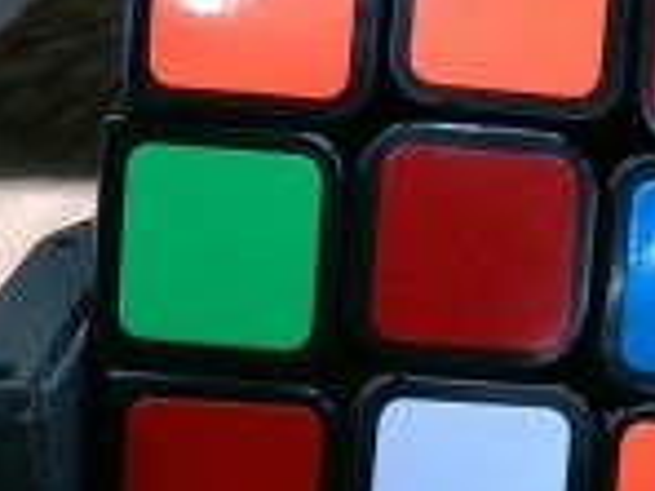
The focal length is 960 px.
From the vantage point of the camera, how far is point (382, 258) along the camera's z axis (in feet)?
0.268

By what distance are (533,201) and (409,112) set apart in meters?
0.013

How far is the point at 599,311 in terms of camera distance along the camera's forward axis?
0.082m

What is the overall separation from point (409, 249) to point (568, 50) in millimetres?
21

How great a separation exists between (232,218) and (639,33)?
37 millimetres

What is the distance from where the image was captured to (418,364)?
8.3cm

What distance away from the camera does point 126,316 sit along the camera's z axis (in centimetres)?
8.3

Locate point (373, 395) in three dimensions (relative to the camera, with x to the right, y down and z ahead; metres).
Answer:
(0.004, 0.013, 0.082)

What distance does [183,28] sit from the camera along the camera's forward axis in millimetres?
80

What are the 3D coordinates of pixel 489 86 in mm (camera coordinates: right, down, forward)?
(13, -13, 80)

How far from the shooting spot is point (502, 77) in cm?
8.0

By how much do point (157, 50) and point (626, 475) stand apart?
0.176 ft

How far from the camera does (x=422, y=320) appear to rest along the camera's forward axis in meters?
0.082

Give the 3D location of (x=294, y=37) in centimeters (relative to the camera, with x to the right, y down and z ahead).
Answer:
(-0.3, -1.7, 8.0)

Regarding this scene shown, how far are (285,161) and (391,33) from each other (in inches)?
0.54

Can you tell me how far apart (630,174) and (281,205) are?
0.097 feet

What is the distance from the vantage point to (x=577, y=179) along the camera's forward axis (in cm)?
8.1

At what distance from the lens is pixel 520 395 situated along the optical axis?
0.082 m
